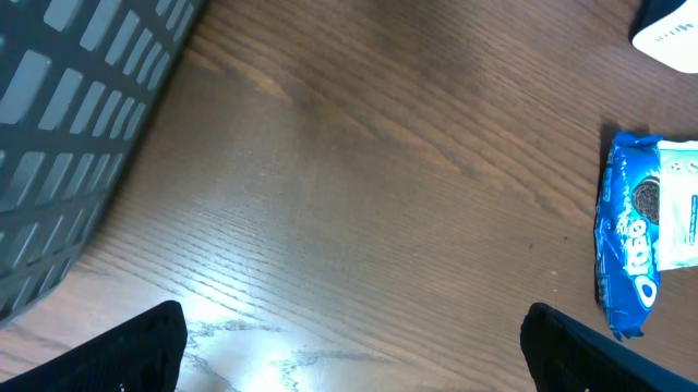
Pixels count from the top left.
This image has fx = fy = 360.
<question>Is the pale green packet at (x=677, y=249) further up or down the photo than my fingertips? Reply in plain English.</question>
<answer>The pale green packet at (x=677, y=249) is further up in the photo.</answer>
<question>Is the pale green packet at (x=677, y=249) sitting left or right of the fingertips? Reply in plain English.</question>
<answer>The pale green packet? right.</answer>
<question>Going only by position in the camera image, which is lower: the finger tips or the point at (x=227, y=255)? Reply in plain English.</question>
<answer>In the camera image, the finger tips appear lower than the point at (x=227, y=255).</answer>
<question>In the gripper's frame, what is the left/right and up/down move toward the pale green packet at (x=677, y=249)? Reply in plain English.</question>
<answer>Go 32.1 cm to the right and 12.6 cm down.</answer>
